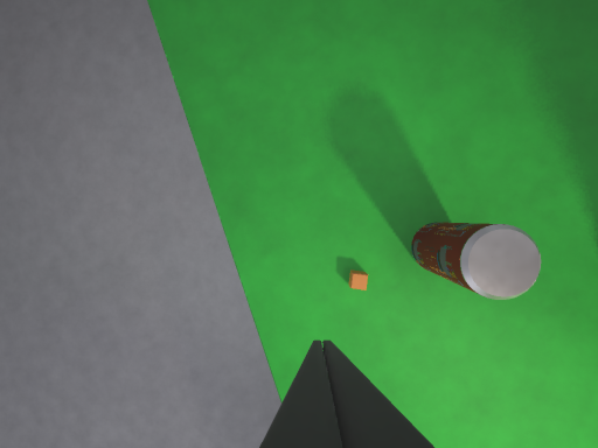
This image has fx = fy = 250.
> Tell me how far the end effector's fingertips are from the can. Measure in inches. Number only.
6.8
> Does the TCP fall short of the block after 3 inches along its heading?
yes
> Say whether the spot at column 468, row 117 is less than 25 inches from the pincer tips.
yes
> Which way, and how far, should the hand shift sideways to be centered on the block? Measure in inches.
2.6 to the right
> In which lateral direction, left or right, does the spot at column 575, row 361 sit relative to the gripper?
right
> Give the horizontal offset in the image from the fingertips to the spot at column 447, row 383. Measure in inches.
7.5 to the right
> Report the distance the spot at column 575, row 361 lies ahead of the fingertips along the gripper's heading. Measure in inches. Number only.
7.9
